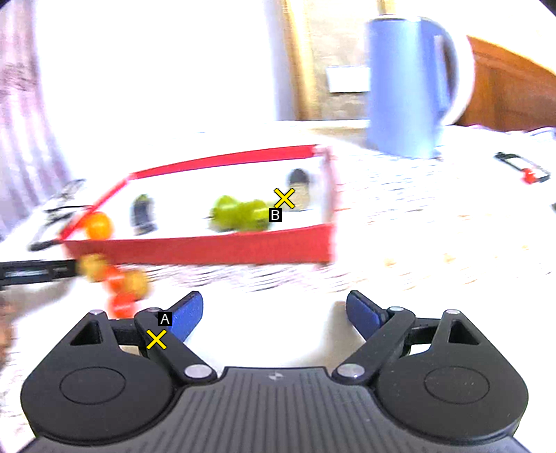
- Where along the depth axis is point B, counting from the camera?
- The estimated depth of point B from the camera is 249 mm.
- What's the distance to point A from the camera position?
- The camera is separated from point A by 69 mm.
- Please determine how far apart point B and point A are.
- Point A lies at a distance from point B of about 197 mm.
